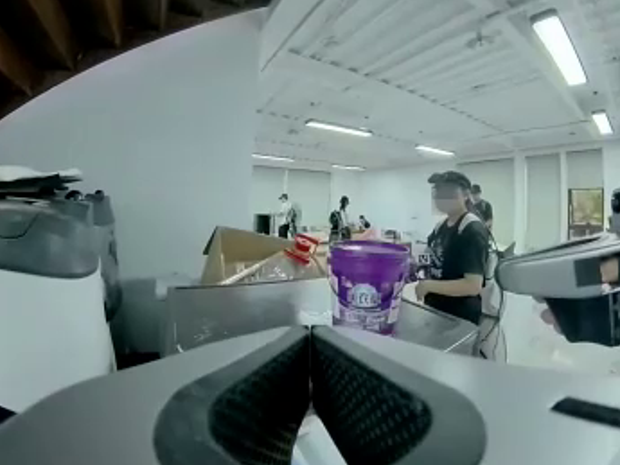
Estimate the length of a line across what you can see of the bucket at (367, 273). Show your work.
Real size ≈ 12.8 cm
Edges: (333, 288), (401, 288)
Size in the image = 401 - 333 = 68 px
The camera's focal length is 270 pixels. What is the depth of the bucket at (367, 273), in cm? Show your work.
Distance = focal length · real size / size in the image = 270 · 12.8 / 68 = 50.8 cm
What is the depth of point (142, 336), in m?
1.385
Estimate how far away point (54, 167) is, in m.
1.139
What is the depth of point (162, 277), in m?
1.311
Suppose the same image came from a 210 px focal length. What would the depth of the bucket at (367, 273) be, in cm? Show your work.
Distance = focal length · real size / size in the image = 210 · 12.8 / 68 = 39.5 cm
